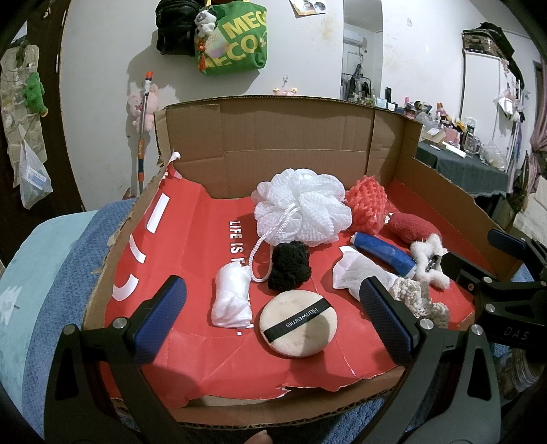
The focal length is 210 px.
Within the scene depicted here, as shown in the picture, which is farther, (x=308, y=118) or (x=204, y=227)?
(x=308, y=118)

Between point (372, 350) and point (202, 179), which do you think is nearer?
point (372, 350)

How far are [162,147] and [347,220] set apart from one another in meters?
0.216

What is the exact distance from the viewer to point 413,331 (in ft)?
0.187

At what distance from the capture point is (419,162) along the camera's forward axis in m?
0.257

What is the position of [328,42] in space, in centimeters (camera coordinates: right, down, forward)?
(31.8, -97.3, 83.8)

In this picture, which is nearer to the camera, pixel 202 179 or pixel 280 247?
pixel 280 247

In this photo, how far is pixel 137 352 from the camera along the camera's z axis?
0.174 feet

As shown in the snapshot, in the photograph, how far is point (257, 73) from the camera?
2.968 feet

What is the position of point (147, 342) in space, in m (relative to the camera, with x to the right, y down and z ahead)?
(-0.049, 0.049, 0.062)

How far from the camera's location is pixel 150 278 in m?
0.138

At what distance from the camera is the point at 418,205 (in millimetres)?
262

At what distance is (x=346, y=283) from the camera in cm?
15.7

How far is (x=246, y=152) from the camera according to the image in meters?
0.261

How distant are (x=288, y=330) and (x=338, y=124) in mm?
255

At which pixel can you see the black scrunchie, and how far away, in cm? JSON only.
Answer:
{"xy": [289, 265], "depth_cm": 15.8}

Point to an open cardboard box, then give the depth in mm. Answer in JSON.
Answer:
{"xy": [294, 137], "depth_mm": 260}

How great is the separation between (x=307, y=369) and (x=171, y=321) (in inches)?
3.52

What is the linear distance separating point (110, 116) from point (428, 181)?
1.389 m
